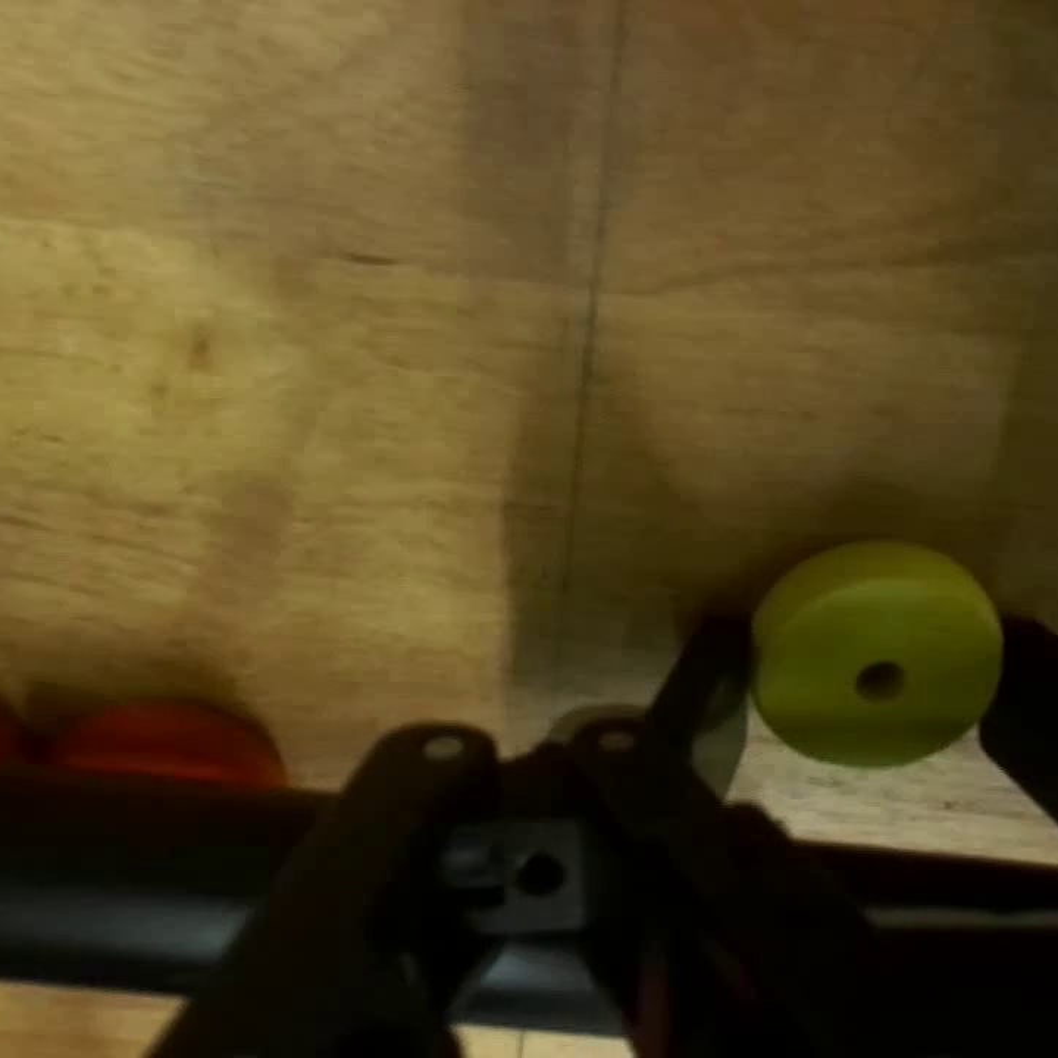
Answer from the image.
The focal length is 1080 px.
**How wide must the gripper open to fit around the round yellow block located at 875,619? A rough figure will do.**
4 centimeters.

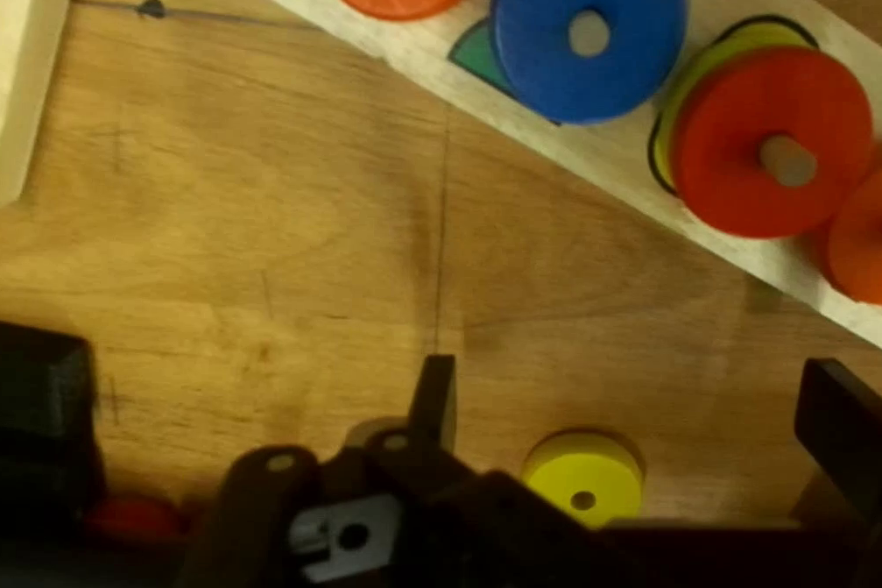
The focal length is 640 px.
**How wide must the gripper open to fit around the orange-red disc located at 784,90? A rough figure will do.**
4 centimeters.

